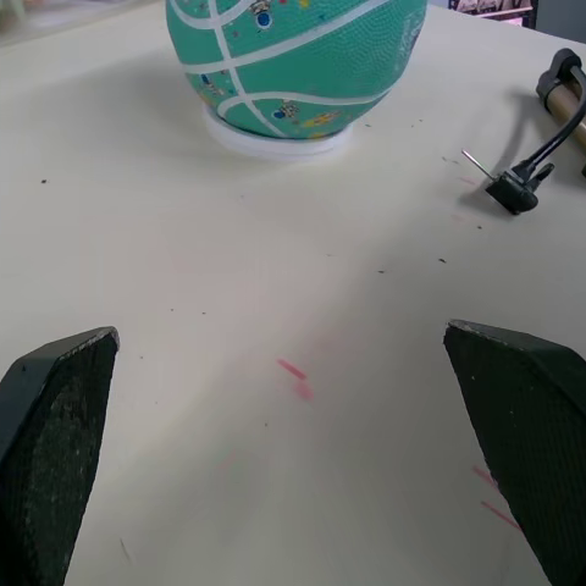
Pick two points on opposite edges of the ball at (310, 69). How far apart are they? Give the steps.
True span ≈ 13.9 cm
Edge pixels: (183, 69), (404, 69)
Span in pixels = 404 - 183 = 221 px
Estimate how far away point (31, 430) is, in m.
0.06
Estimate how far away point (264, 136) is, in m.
0.33
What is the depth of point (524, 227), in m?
0.30
